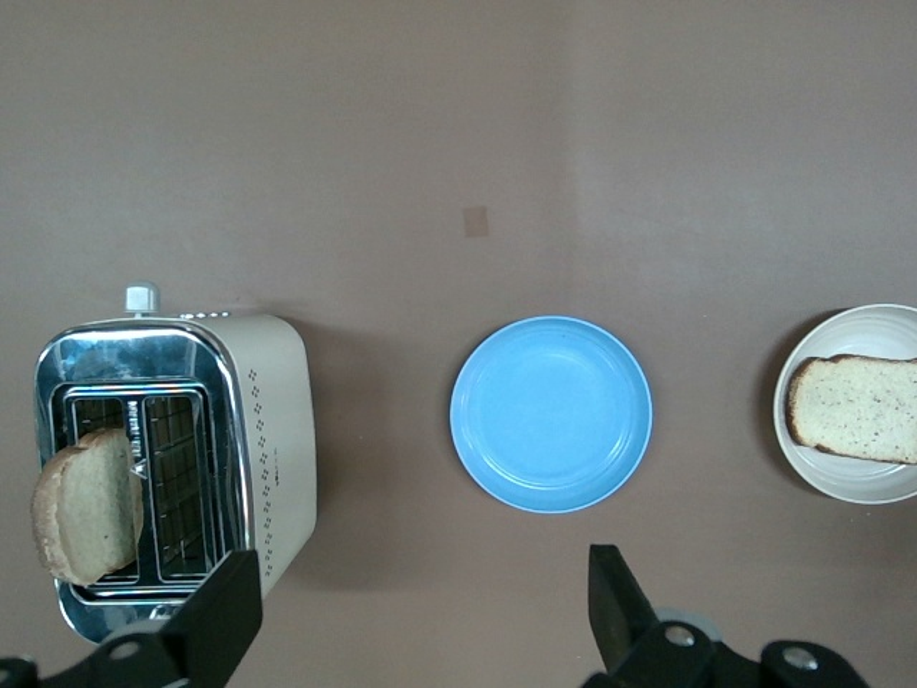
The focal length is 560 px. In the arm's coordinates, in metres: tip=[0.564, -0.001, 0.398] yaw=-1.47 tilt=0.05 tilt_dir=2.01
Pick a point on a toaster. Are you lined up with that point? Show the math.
Toaster: at (258, 445)
Where the gripper would land: (470, 372)
Error right in the image ≈ -0.159 m
Error up in the image ≈ -0.034 m
Image right, in the arm's axes = (cos(yaw), sin(yaw)) = (cos(-1.47), sin(-1.47)) = (0.101, -0.995)
Image up, in the arm's axes = (-sin(yaw), cos(yaw)) = (0.995, 0.101)
Move = error right · image right + error up · image up = -0.159 · (0.101, -0.995) + (-0.034) · (0.995, 0.101) = (-0.050, 0.155) m
Target = tip + move = (0.564, -0.001) + (-0.050, 0.155) = (0.514, 0.154) m
Distance to move = √((-0.050)² + 0.155²) = 0.163 m
Lined up (within 0.02 m)? 0.163 ≥ 0.02, so no
